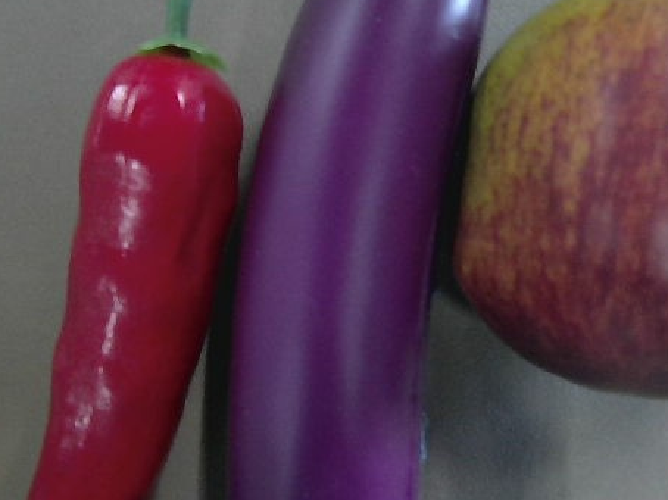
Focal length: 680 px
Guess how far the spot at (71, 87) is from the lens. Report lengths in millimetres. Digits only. 174
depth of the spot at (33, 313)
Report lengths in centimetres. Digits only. 16.9
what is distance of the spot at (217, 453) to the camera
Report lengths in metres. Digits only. 0.165
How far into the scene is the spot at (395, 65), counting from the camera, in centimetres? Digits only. 13.1
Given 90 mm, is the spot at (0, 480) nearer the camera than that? no
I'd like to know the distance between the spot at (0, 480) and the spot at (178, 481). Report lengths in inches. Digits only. 1.7
